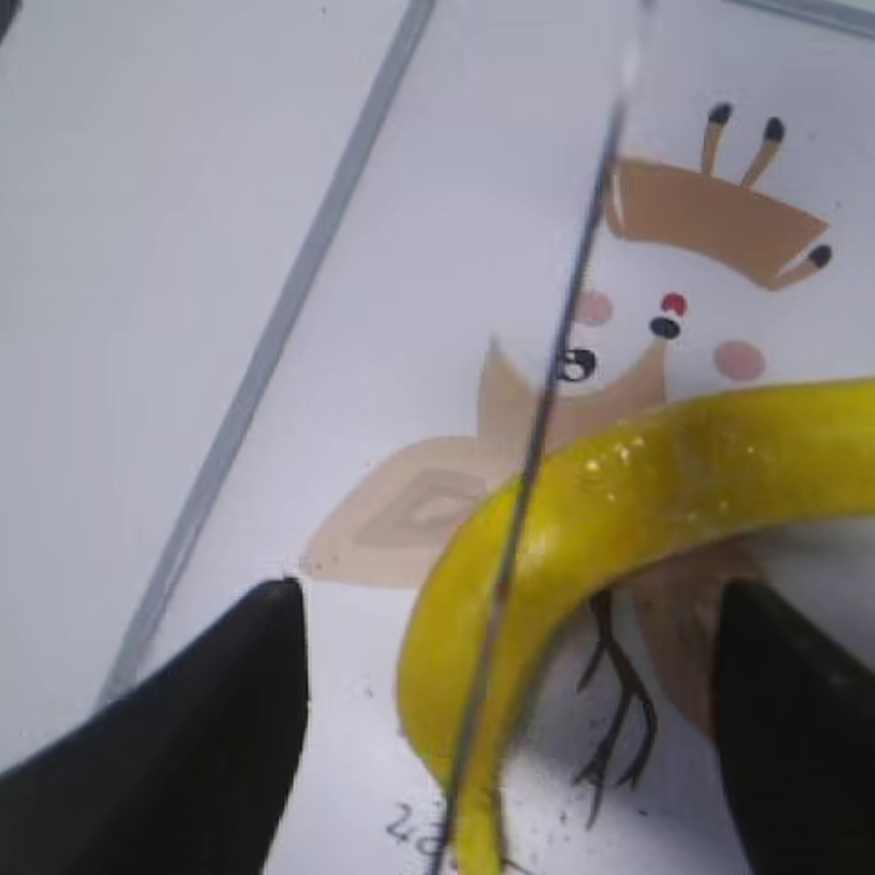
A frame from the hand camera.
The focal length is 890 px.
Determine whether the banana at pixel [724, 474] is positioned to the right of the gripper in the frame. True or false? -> true
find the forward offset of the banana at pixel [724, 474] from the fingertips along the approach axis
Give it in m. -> around 0.080 m
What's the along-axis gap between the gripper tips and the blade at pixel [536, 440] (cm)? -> around 11.9 cm
